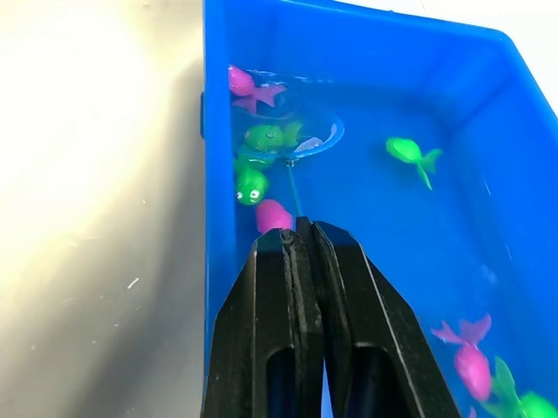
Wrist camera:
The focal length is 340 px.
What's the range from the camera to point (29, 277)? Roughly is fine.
The distance from the camera to point (29, 277) is 151 mm.

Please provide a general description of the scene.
A blue rectangular container holds several small pink and green toy fish, along with a round, blue-rimmed object near its left side. The black jaws of a gripper extend into the container from the bottom of the picture. A pale, shiny surface is visible to the left of the container.

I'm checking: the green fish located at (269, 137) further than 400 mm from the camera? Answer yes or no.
no

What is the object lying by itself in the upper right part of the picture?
It is a small green toy fish.

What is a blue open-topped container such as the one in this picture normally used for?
Holding or storing items.

